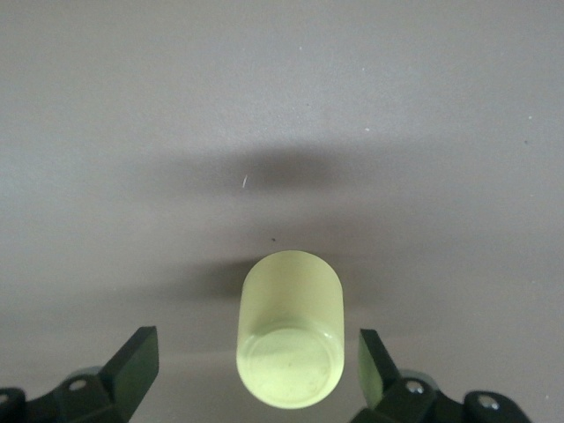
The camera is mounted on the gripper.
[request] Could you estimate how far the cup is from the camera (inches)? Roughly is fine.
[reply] 7 inches
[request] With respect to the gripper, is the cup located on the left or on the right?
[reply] right
